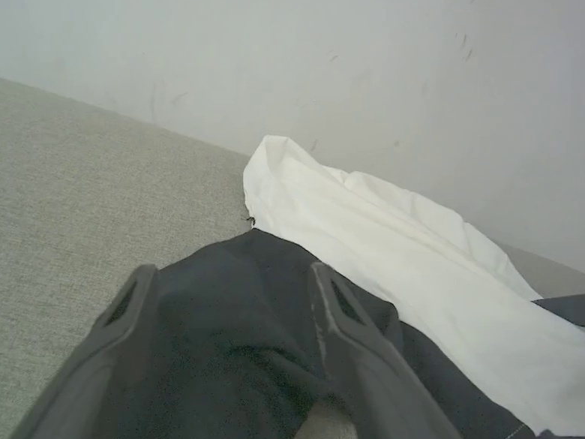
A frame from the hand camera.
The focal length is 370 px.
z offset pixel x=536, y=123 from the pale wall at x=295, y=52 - 93 millimetres
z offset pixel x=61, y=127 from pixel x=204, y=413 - 182 millimetres
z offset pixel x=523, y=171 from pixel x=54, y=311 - 492 millimetres
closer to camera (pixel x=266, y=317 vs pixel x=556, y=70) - pixel x=266, y=317
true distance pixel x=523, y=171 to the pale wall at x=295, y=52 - 437 millimetres
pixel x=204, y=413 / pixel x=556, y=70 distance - 673 millimetres
